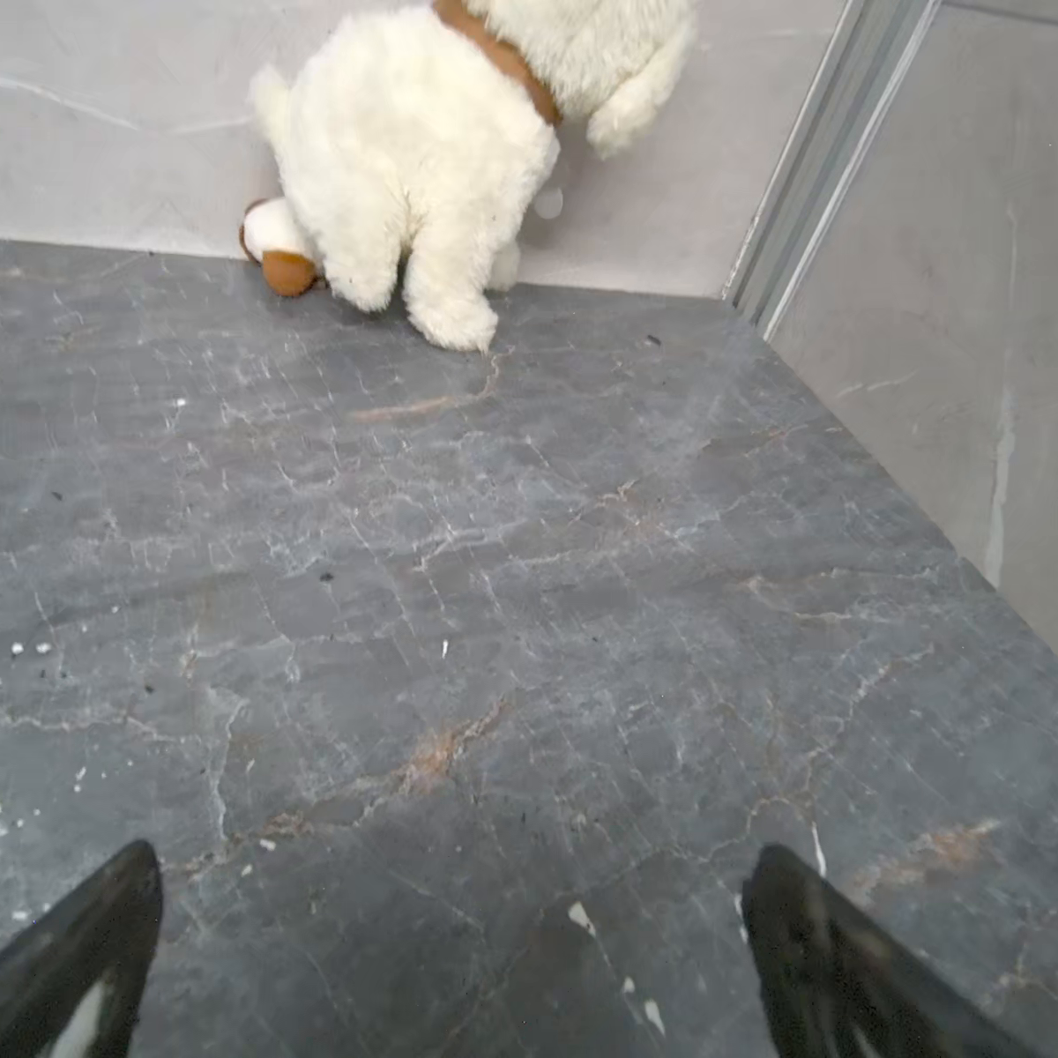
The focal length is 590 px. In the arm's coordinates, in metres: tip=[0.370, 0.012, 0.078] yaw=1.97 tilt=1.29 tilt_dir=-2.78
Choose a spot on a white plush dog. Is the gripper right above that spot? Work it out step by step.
White plush dog: at (411, 126)
Going straight down, the gripper lands at: (428, 982)
Error right in the image ~ -0.035 m
Error up in the image ~ 0.297 m
Image right, in the arm's axes = (cos(yaw), sin(yaw)) = (cos(1.97), sin(1.97)) = (-0.389, 0.921)
Image up, in the arm's axes = (-sin(yaw), cos(yaw)) = (-0.921, -0.389)
Move = error right * image right + error up * image up = -0.035 * (-0.389, 0.921) + 0.297 * (-0.921, -0.389) = (-0.260, -0.148) m
Target = tip + move = (0.370, 0.012) + (-0.260, -0.148) = (0.110, -0.136) m
Distance to move = sqrt((-0.260)**2 + (-0.148)**2) = 0.299 m
Lined up (within 0.02 m)? 0.299 >= 0.02, so no
